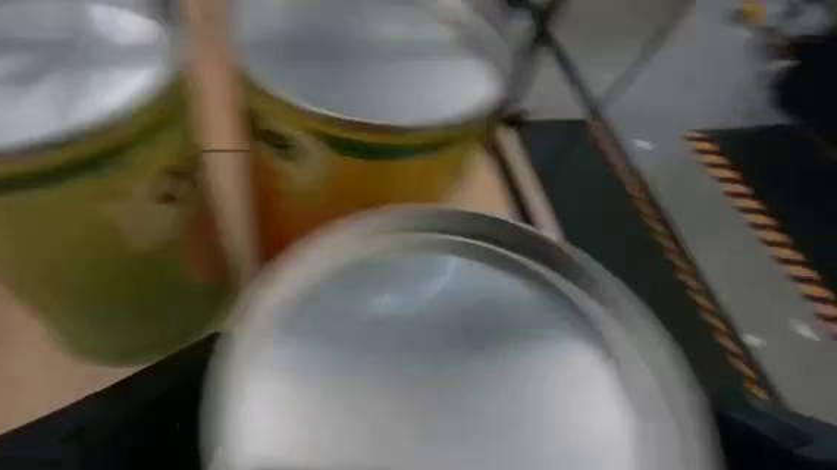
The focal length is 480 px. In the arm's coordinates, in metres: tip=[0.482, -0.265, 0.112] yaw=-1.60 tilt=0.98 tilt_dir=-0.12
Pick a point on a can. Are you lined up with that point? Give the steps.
Can: at (49, 153)
Spot straight below the gripper: (410, 348)
Error right in the picture ≈ -0.070 m
Error up in the picture ≈ 0.016 m
Picture right, in the arm's axes = (cos(yaw), sin(yaw)) = (cos(-1.60), sin(-1.60)) = (-0.029, -1.000)
Picture up, in the arm's axes = (-sin(yaw), cos(yaw)) = (1.000, -0.029)
Move = error right × picture right + error up × picture up = -0.070 × (-0.029, -1.000) + 0.016 × (1.000, -0.029) = (0.018, 0.070) m
Goal = tip + move = (0.482, -0.265) + (0.018, 0.070) = (0.500, -0.195) m
Distance to move = √(0.018² + 0.070²) = 0.072 m
Lined up (within 0.02 m)? 0.072 ≥ 0.02, so no
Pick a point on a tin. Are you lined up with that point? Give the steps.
Tin: at (450, 387)
Spot straight below the gripper: (410, 348)
Error right in the picture ≈ -0.003 m
Error up in the picture ≈ -0.023 m
Picture right, in the arm's axes = (cos(yaw), sin(yaw)) = (cos(-1.60), sin(-1.60)) = (-0.029, -1.000)
Picture up, in the arm's axes = (-sin(yaw), cos(yaw)) = (1.000, -0.029)
Move = error right × picture right + error up × picture up = -0.003 × (-0.029, -1.000) + (-0.023) × (1.000, -0.029) = (-0.023, 0.004) m
Goal = tip + move = (0.482, -0.265) + (-0.023, 0.004) = (0.459, -0.261) m
Distance to move = √((-0.023)² + 0.004²) = 0.023 m
Lined up (within 0.02 m)? 0.023 ≥ 0.02, so no
